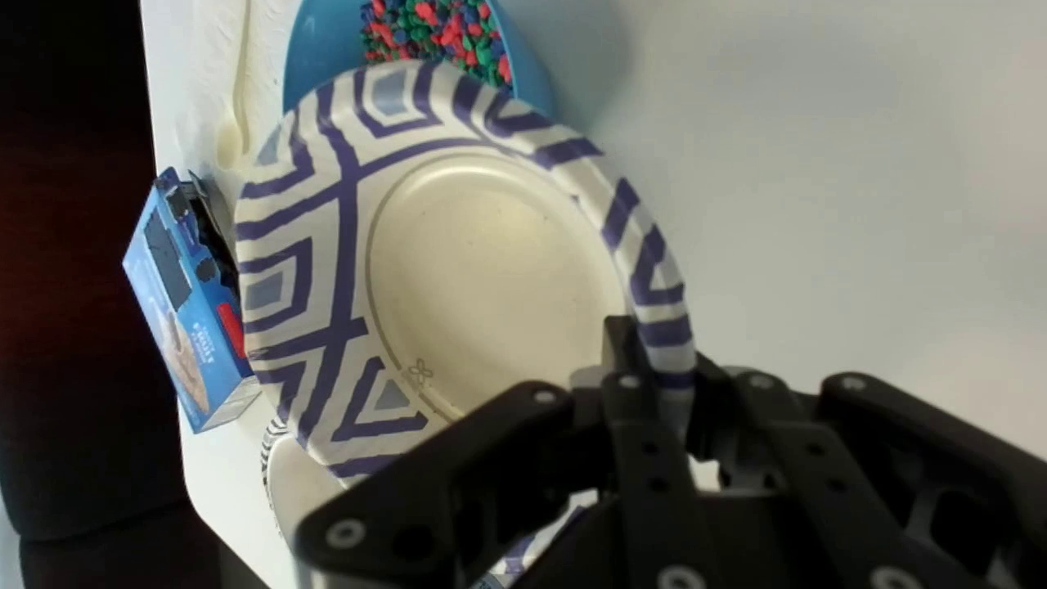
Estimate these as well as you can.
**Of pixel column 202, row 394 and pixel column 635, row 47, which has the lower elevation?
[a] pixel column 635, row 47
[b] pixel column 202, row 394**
a

